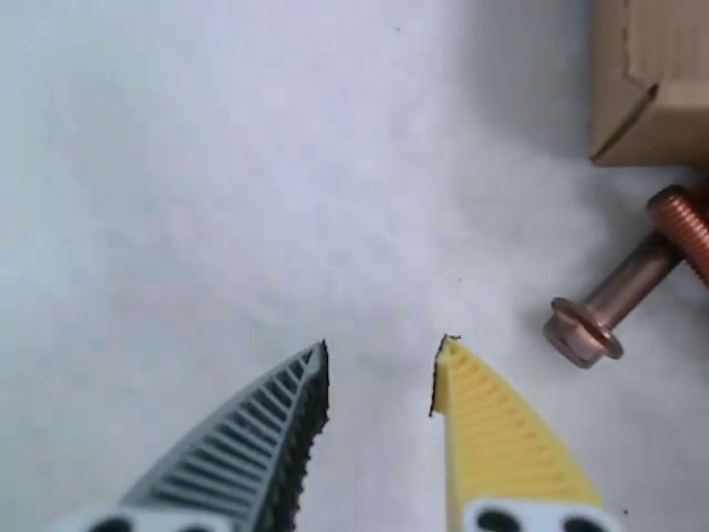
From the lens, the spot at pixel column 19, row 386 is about 14cm away.
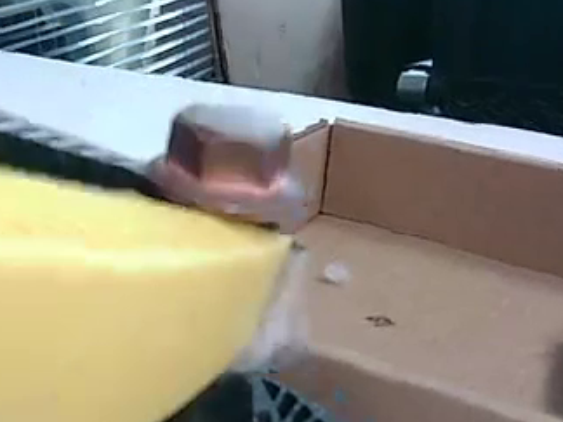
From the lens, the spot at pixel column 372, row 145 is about 30cm away.
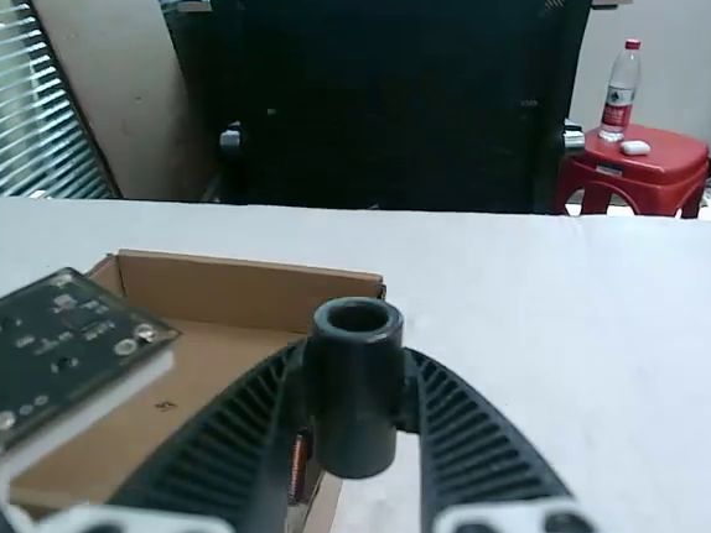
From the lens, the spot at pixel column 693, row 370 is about 27cm away.
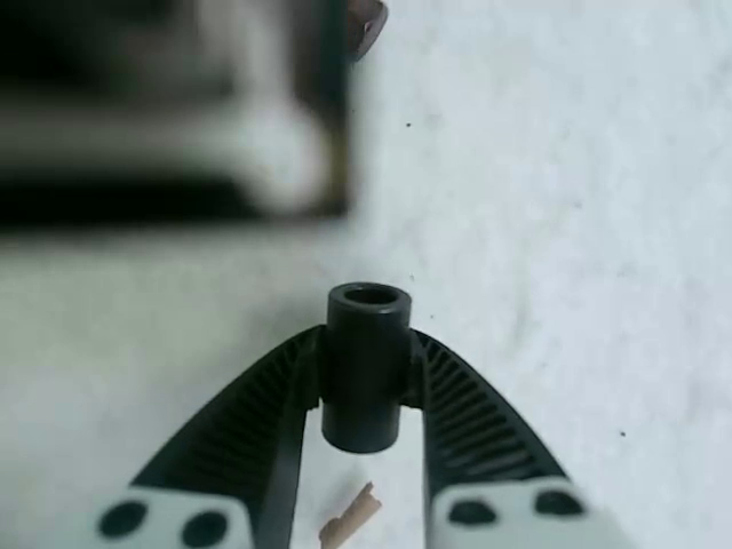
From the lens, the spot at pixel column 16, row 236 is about 13cm away.
